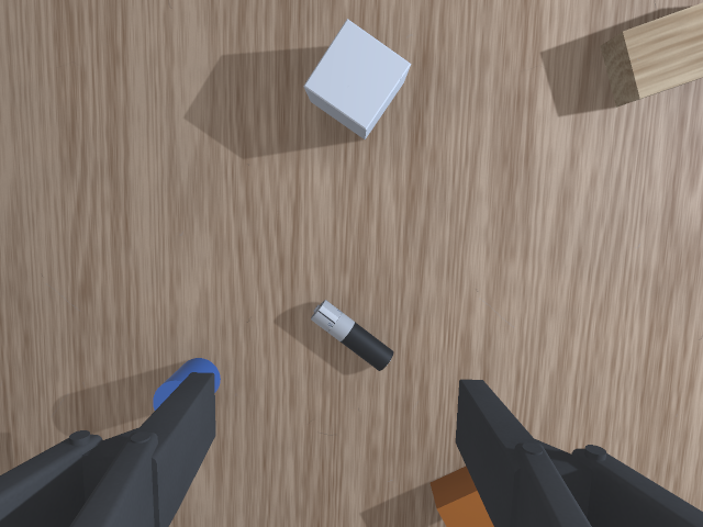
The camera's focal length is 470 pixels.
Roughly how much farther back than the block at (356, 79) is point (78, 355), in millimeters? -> 58 millimeters.
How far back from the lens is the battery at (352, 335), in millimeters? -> 263 millimeters.
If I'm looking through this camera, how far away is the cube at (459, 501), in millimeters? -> 264 millimeters.
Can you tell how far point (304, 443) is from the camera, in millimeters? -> 287 millimeters.
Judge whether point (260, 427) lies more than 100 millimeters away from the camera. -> Yep.
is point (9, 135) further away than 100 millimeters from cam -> Yep.
